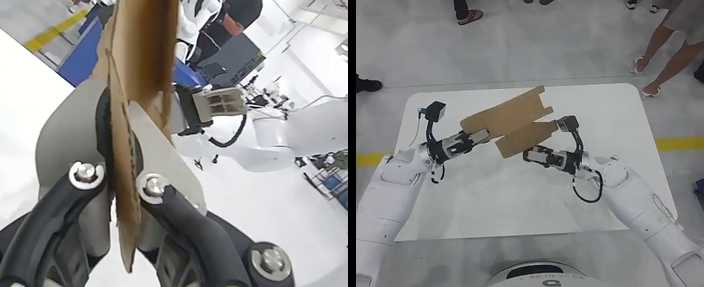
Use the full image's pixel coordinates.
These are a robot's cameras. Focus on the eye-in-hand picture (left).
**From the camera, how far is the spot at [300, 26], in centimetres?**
642.1

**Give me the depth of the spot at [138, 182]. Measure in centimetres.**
9.3

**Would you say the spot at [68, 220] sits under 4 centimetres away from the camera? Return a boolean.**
false

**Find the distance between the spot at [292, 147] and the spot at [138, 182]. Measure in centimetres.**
55.9

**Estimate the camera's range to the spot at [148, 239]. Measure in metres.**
0.094

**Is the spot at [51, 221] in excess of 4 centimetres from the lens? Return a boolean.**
true

